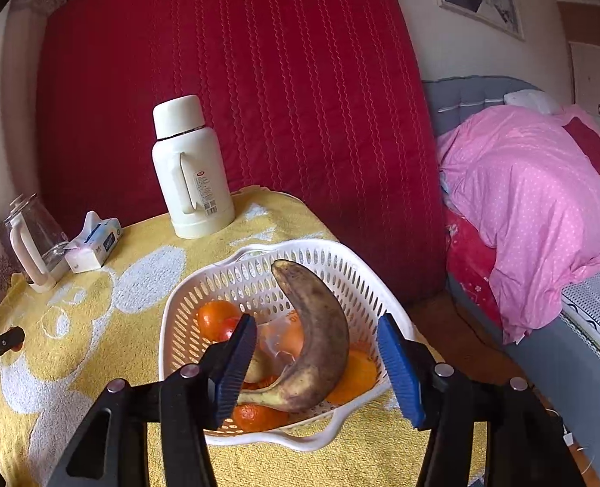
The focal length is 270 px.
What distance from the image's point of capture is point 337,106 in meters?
0.903

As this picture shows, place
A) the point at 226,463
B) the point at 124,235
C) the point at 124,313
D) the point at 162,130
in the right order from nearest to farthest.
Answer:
the point at 226,463
the point at 124,313
the point at 162,130
the point at 124,235

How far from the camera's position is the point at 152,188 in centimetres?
87.3

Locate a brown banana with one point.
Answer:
(318, 337)

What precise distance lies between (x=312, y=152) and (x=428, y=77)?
884 mm

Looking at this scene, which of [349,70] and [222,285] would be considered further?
[349,70]

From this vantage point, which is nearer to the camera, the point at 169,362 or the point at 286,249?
the point at 169,362

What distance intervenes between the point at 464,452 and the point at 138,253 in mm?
523

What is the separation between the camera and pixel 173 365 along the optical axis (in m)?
0.158

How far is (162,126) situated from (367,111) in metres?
0.805

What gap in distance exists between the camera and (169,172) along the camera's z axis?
0.386 metres

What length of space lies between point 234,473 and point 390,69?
124.2 centimetres

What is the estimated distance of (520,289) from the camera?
662mm

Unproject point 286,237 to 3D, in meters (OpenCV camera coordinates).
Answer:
(-0.021, -0.009, 0.398)

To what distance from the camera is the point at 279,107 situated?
2.882 feet

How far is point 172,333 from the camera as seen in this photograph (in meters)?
0.181

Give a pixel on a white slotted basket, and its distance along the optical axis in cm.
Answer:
[188,298], 22.0 cm

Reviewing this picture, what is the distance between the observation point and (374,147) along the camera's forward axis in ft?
3.129

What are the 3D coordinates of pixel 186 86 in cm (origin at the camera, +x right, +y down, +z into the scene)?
(-42.6, -58.3, 79.4)
